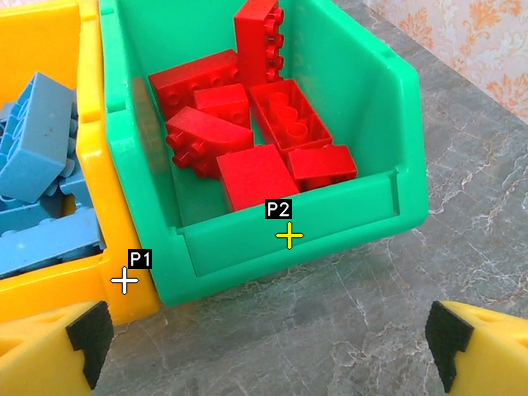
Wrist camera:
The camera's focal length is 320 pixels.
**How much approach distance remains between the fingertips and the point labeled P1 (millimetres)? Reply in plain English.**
The point labeled P1: 24 mm.

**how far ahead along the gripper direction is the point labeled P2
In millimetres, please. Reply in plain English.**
The point labeled P2 is 43 mm ahead.

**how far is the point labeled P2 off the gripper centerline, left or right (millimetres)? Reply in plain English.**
Should be 8 mm to the right.

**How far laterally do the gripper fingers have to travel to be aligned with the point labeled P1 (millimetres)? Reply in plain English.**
Roughly 53 mm to the left for the point labeled P1.

